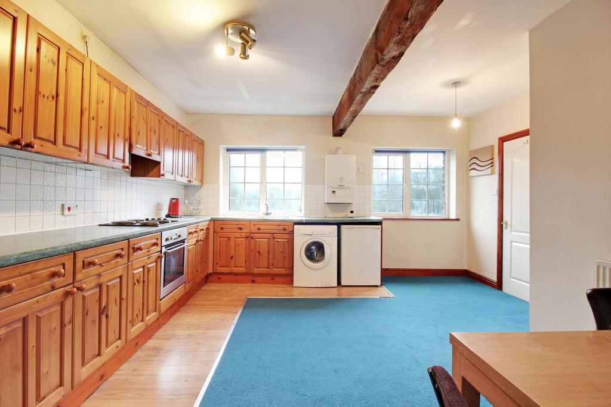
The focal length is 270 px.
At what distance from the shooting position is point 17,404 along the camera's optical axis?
3.57 feet

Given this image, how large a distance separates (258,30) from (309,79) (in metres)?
0.92

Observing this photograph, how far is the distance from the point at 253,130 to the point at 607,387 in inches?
166

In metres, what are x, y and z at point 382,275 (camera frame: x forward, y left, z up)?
(4.22, -1.23, -1.14)

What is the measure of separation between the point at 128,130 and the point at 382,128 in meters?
3.44

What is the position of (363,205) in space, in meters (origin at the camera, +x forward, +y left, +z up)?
(4.27, -0.92, -0.04)

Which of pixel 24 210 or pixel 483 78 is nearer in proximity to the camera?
pixel 24 210

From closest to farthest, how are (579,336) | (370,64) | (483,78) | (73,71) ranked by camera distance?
(579,336) → (73,71) → (370,64) → (483,78)

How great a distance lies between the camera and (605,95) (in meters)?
1.62

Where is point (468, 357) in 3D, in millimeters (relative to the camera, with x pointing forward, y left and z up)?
(763, -468, -442)

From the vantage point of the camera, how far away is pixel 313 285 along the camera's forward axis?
3592mm

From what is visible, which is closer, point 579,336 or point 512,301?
point 579,336

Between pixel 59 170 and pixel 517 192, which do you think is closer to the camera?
pixel 59 170

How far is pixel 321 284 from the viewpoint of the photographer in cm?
359

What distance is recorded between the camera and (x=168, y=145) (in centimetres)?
299

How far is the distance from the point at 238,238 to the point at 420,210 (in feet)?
9.65

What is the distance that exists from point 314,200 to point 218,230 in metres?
1.52

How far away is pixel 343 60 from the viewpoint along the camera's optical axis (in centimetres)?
257

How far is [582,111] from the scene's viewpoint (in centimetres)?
173

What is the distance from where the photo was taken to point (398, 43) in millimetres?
1776

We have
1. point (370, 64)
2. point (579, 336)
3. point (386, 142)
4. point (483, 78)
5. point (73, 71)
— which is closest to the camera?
point (579, 336)

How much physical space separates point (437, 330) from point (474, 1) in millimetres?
2582

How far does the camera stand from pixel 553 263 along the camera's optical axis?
1.92 m
